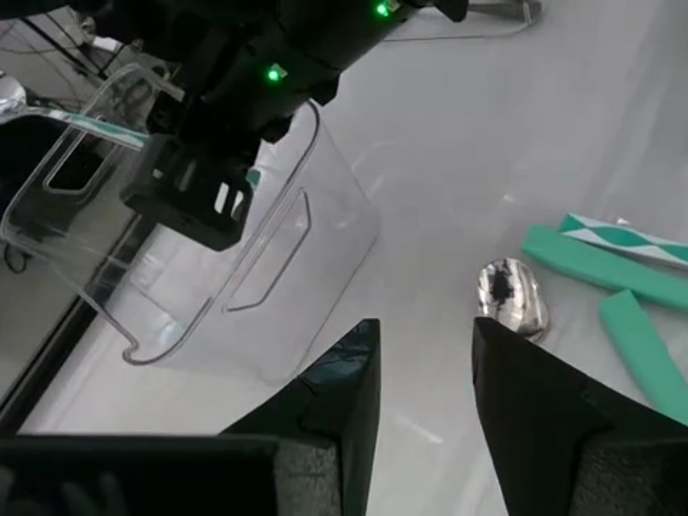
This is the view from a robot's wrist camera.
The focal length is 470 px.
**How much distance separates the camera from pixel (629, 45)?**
11.9 inches.

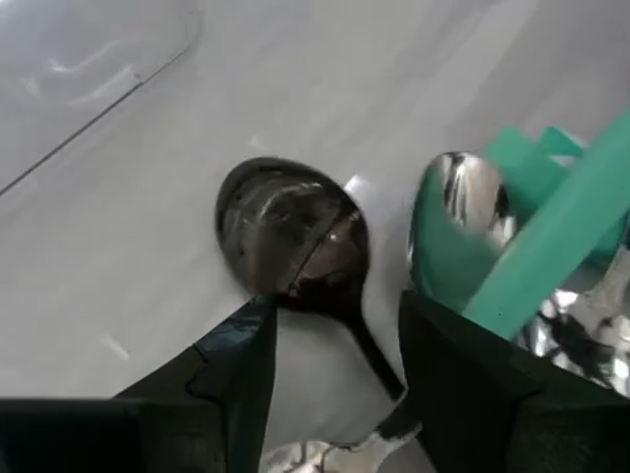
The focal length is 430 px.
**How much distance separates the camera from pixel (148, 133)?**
5.2 inches.

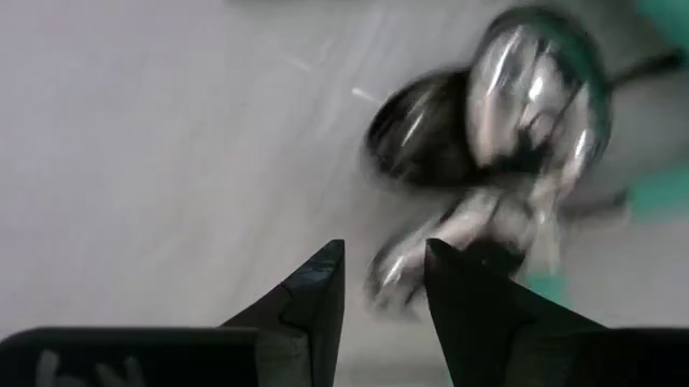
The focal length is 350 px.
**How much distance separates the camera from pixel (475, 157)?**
4.1 inches.

